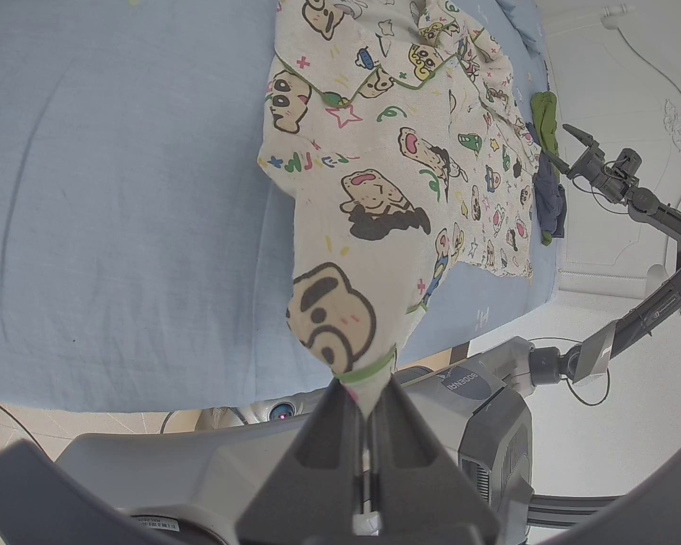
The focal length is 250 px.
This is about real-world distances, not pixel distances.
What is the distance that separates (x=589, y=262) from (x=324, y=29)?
1.126m

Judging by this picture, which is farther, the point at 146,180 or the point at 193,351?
the point at 193,351

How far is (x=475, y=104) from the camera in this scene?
24.4 cm

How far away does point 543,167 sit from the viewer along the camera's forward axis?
1.566ft

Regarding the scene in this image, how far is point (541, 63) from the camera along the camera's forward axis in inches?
25.11

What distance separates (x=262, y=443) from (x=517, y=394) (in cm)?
31.5

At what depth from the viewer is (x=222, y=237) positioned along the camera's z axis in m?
0.136

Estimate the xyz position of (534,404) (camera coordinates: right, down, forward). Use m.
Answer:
(0.829, 0.612, 0.835)

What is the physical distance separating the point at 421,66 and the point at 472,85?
3.82 inches

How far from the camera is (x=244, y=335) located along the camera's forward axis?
15.0 centimetres

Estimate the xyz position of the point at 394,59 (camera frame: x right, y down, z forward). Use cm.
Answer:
(4.6, -19.4, 17.4)

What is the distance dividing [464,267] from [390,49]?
26.3 centimetres

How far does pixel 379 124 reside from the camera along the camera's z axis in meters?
0.161

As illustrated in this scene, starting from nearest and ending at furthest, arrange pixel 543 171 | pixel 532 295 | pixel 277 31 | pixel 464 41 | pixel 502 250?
pixel 277 31 < pixel 464 41 < pixel 502 250 < pixel 543 171 < pixel 532 295

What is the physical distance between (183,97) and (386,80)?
16.2 centimetres

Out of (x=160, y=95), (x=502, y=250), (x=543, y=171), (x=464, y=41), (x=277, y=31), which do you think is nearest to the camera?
(x=160, y=95)

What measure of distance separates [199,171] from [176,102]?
0.043 meters

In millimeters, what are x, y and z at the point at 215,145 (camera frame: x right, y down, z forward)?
(-74, -71, 124)

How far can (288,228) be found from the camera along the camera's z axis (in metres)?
0.161

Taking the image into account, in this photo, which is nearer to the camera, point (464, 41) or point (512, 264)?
point (464, 41)

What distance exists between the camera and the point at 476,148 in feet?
0.924

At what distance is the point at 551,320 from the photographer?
80.2 centimetres

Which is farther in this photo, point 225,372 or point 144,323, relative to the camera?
point 225,372
